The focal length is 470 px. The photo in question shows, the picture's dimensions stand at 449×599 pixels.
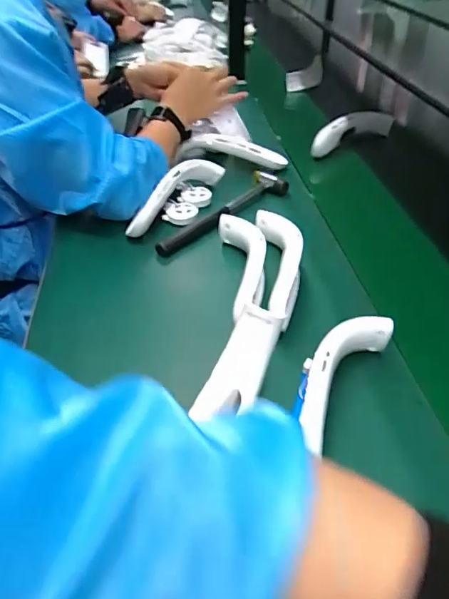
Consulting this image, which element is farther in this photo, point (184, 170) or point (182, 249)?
point (184, 170)

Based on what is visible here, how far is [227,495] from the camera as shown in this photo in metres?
0.19

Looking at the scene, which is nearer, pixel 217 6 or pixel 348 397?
pixel 348 397

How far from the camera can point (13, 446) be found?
0.567 feet

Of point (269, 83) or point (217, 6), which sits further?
point (217, 6)

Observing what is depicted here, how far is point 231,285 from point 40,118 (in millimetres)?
310

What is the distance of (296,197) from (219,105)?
0.23 meters

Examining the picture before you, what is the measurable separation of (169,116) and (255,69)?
2.397ft

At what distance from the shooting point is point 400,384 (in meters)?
0.46

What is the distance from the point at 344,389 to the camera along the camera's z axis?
486 millimetres

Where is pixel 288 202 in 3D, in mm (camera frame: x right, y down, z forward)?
(100, -150, 720)

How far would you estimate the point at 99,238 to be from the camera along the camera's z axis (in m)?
0.64

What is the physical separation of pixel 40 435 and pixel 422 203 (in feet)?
5.76

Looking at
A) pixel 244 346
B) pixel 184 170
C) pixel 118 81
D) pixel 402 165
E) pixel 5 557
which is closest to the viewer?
pixel 5 557

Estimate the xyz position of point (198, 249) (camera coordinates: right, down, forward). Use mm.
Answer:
(-35, -67, 629)

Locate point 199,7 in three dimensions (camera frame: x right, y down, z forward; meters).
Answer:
(-0.107, -1.236, 1.972)

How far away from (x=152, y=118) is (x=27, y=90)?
237mm

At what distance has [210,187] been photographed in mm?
742

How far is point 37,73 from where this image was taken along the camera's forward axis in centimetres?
55.0

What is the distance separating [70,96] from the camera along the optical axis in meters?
0.58

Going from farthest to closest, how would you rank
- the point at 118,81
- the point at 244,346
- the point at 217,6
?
the point at 217,6
the point at 118,81
the point at 244,346

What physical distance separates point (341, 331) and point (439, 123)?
1.32m

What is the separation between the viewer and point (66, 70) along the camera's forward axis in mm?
581
